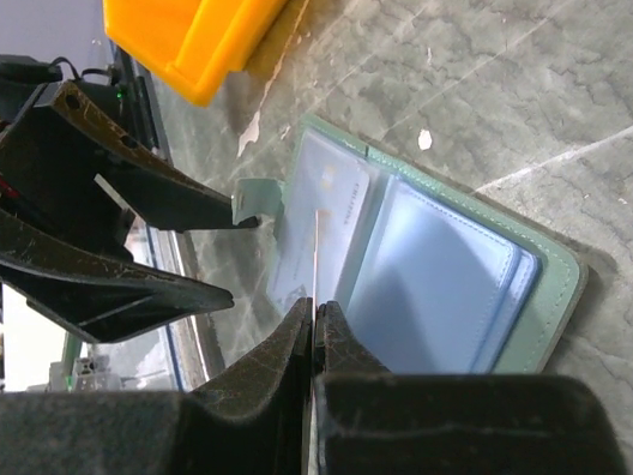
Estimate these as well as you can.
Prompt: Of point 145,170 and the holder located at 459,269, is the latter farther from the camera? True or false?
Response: False.

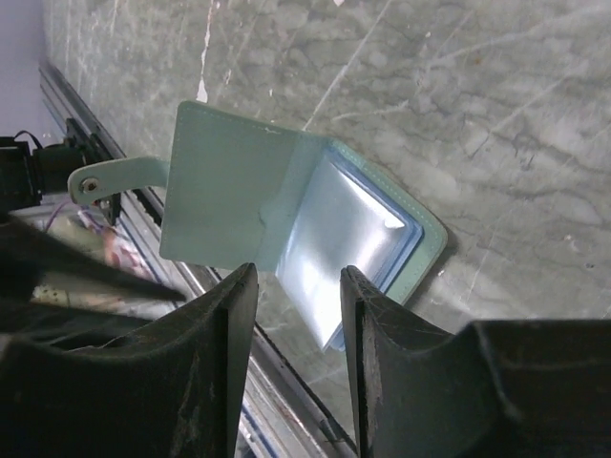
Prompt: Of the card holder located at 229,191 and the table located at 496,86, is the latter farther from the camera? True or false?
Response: False.

